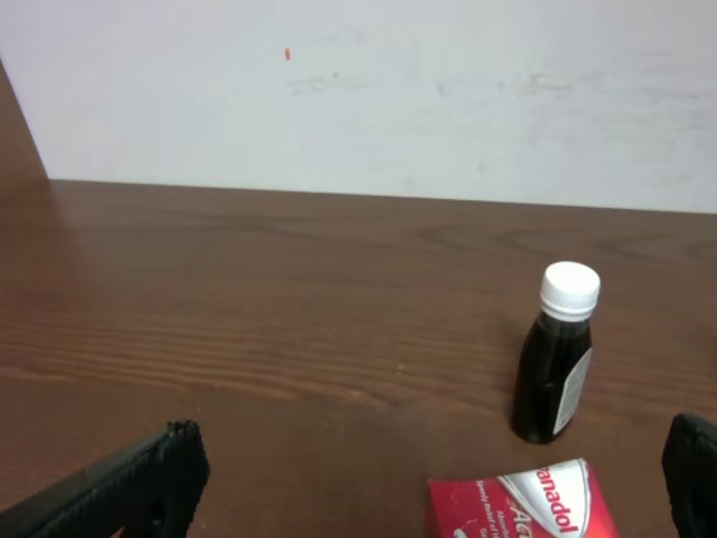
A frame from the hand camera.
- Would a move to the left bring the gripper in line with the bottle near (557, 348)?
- no
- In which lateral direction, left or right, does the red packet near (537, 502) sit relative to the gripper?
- Right, that's it.
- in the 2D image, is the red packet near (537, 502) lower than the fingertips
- Yes.
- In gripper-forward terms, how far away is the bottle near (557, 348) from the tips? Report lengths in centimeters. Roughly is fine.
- Around 15 cm forward.
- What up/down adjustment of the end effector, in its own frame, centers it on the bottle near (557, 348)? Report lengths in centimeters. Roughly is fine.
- Move 8 cm down.
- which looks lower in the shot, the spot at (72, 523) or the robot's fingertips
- The spot at (72, 523) is lower in the shot.
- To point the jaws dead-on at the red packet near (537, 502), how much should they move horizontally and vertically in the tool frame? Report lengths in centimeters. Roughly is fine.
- Shift 5 cm right and 13 cm down.
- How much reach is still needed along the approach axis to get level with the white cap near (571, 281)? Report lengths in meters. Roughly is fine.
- About 0.16 m.
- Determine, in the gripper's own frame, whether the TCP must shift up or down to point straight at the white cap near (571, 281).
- It's down in the gripper's frame.
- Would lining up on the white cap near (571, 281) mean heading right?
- yes
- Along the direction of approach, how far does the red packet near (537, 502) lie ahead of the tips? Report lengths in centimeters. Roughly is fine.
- 9 cm more.
